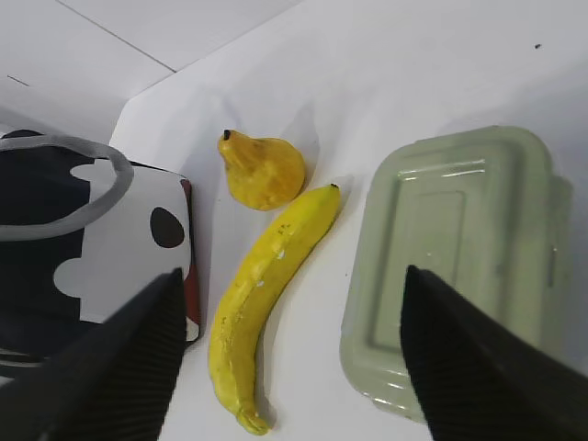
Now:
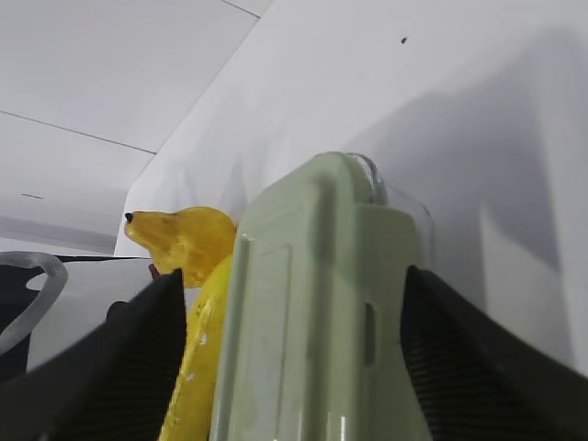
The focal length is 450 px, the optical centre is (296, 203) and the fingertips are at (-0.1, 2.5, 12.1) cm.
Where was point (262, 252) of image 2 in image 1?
[419, 192]
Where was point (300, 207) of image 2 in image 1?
[482, 165]
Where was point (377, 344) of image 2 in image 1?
[555, 274]
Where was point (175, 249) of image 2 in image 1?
[259, 172]
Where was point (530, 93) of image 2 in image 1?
out of view
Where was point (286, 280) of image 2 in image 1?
[458, 219]
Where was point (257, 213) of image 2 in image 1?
[415, 160]
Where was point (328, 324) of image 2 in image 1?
[517, 256]
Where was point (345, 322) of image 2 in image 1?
[535, 255]
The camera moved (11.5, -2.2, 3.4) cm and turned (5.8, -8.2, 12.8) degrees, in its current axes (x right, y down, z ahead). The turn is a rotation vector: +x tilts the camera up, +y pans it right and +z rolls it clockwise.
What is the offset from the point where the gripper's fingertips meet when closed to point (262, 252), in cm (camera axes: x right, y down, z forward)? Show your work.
Same point in image 1: (419, 192)
Lens distortion: small
Corrected for the turn = (419, 192) rotated by (-5.8, 8.2, -12.8) degrees = (490, 202)
Parallax in x = 490 - 262 = 228 px
Pixels from centre = 490 - 296 = 194 px
Depth = (focal length · move right - pixels from centre · move ahead) / parallax = (450 · 11.5 - 194 · 3.4) / 228 = (5175 - 659.6) / 228 = 4515.4 / 228 = 19.8 cm
Right of the camera = (x - centre x) · depth / focal length = (262 - 296) · 19.8 / 450 = -1.5 cm
Down from the camera = (y - centre y) · depth / focal length = (252 - 203) · 19.8 / 450 = 2.2 cm
Offset = (right, down, depth) - fingertips = (-1.5, 2.2, 19.8) - (-0.1, 2.5, 12.1) = (-1.4, -0.3, 7.7) cm
Is that point where the fingertips would close? no
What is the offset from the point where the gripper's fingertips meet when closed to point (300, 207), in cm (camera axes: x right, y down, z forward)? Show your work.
Same point in image 1: (482, 165)
Lens distortion: small
Corrected for the turn = (482, 165) rotated by (-5.8, 8.2, -12.8) degrees = (551, 159)
Parallax in x = 551 - 300 = 251 px
Pixels from centre = 551 - 296 = 255 px
Depth = (focal length · move right - pixels from centre · move ahead) / parallax = (450 · 11.5 - 255 · 3.4) / 251 = (5175 - 867) / 251 = 4308 / 251 = 17.2 cm
Right of the camera = (x - centre x) · depth / focal length = (300 - 296) · 17.2 / 450 = 0.2 cm
Down from the camera = (y - centre y) · depth / focal length = (207 - 203) · 17.2 / 450 = 0.2 cm
Offset = (right, down, depth) - fingertips = (0.2, 0.2, 17.2) - (-0.1, 2.5, 12.1) = (0.3, -2.3, 5.1) cm
Is that point where the fingertips would close? no
